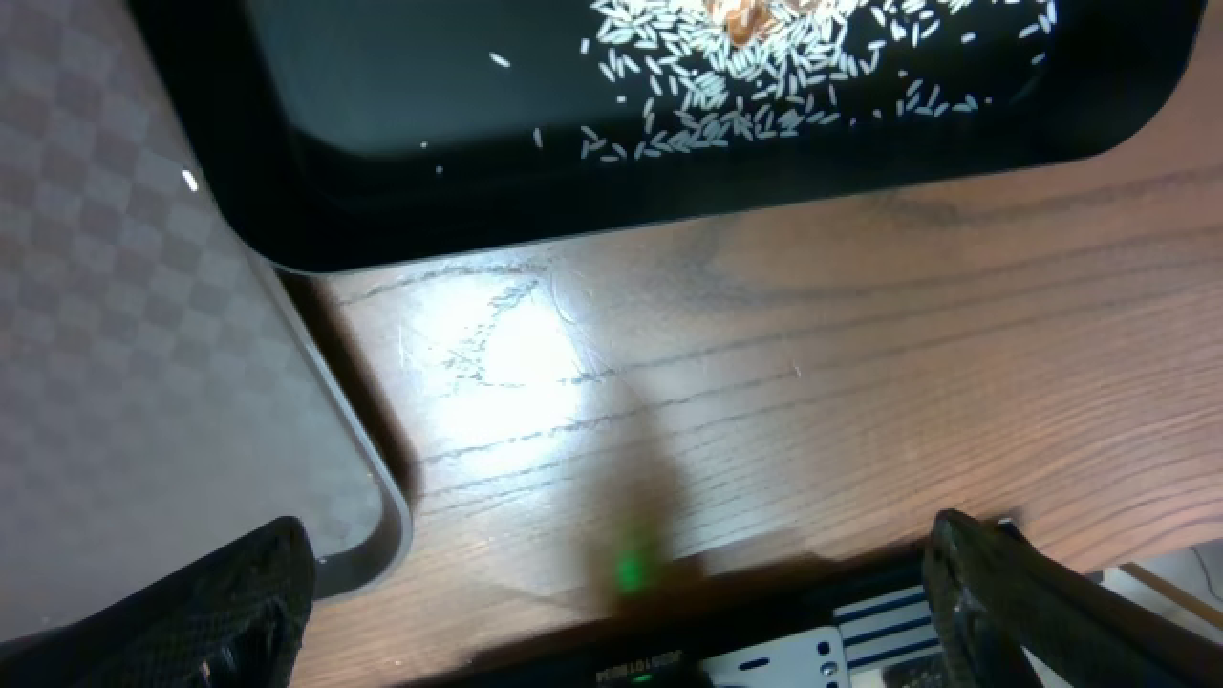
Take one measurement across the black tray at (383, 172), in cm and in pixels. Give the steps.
Actual size ~ 26.1 cm
Edge pixels: (190, 136), (1130, 136)
Size in pixels = 1130 - 190 = 940 px
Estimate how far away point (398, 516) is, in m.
0.26
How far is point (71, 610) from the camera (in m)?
0.28
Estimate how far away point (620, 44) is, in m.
0.19
